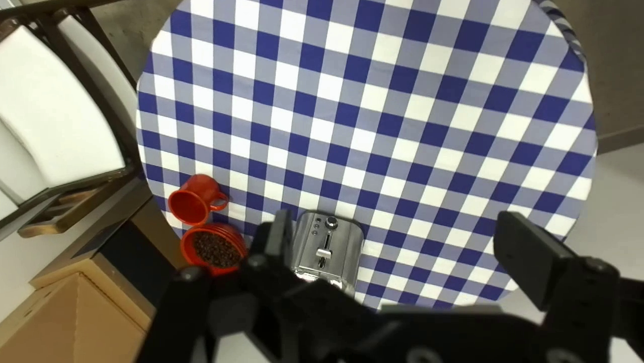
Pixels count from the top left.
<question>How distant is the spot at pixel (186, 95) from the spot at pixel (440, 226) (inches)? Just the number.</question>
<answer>22.7</answer>
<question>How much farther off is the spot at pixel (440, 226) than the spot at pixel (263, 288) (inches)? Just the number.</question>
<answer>26.1</answer>
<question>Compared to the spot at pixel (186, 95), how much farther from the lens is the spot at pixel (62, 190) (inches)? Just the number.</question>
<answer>20.0</answer>
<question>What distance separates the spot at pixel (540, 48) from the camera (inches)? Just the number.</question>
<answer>22.2</answer>
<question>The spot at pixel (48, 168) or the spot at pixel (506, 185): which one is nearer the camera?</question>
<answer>spot at pixel (506, 185)</answer>
